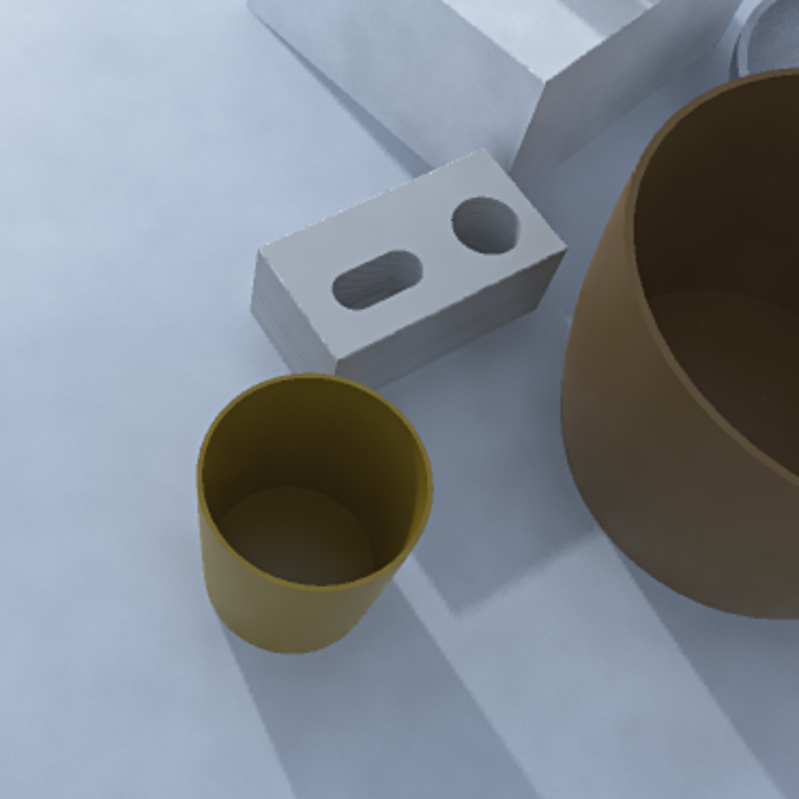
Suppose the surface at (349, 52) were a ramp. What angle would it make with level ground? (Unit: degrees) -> 90
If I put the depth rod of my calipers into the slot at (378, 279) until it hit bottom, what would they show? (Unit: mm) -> 28
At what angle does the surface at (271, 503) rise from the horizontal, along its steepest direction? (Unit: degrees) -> 0
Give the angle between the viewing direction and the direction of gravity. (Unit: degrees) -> 30
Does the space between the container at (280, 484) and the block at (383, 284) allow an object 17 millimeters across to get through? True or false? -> True
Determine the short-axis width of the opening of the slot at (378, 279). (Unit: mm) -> 16
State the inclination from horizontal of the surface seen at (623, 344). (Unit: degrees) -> 89
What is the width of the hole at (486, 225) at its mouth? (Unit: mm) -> 26
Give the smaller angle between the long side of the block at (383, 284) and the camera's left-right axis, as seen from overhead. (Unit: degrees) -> 34
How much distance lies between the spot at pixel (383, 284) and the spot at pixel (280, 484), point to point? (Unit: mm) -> 86
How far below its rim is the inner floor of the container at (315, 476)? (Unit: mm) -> 69
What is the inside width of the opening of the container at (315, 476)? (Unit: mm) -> 64
